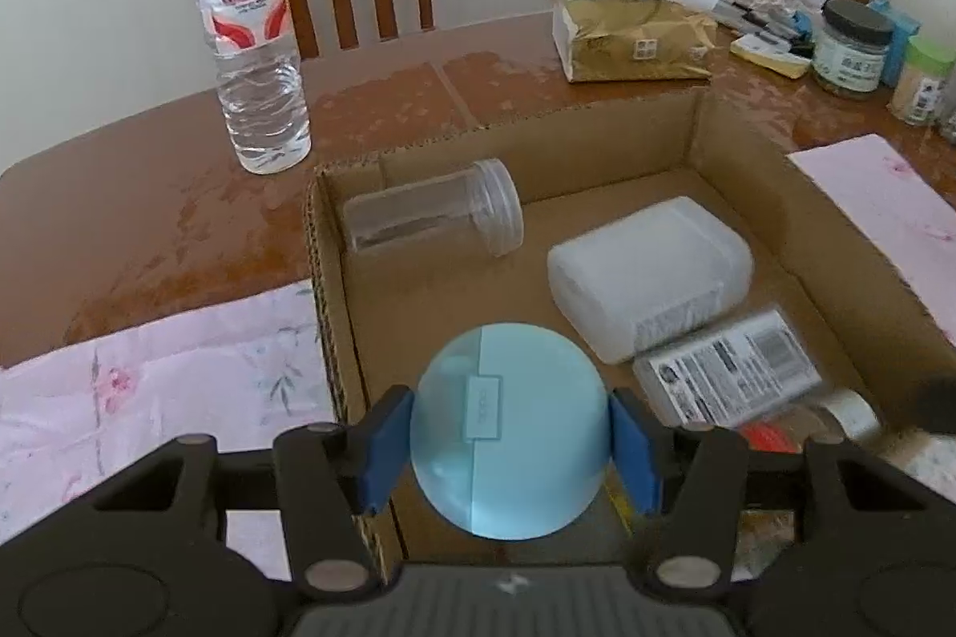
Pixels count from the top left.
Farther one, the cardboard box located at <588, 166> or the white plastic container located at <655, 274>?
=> cardboard box
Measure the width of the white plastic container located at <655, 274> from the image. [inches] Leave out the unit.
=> 2.5
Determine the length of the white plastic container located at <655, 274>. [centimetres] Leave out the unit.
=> 9.4
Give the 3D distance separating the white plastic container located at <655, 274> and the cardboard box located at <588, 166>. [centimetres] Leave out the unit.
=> 11.8
